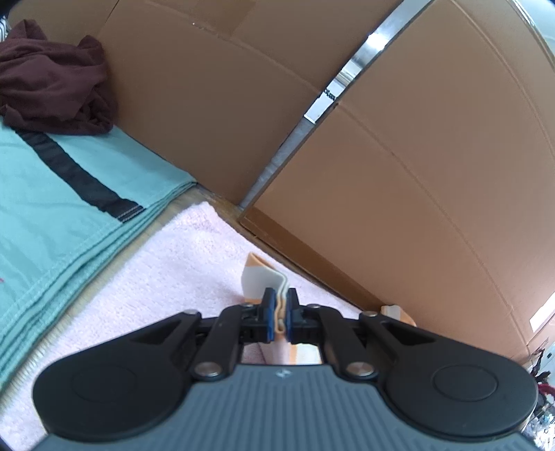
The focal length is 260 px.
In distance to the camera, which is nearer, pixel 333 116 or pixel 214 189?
pixel 333 116

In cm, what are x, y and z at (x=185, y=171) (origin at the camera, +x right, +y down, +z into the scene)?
(-13.9, -8.1, 33.2)

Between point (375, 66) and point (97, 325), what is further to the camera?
point (375, 66)

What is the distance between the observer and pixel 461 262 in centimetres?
29.4

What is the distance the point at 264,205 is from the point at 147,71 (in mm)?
246

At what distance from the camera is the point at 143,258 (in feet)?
0.58

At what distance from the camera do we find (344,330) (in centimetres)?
8.1

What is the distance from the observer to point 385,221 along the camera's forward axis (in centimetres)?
28.4

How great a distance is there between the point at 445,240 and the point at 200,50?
0.39 meters

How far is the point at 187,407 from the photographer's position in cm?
4.3

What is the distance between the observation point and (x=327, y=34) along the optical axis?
22.9 cm

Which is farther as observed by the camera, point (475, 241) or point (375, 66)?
point (475, 241)

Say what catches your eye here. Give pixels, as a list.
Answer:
- crumpled maroon garment (52, 80)

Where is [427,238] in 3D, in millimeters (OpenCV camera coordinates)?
(175, 11, 286)

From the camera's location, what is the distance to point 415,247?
11.55 inches

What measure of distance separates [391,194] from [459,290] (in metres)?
0.20

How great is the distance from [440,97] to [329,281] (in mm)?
264

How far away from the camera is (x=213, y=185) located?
337 millimetres
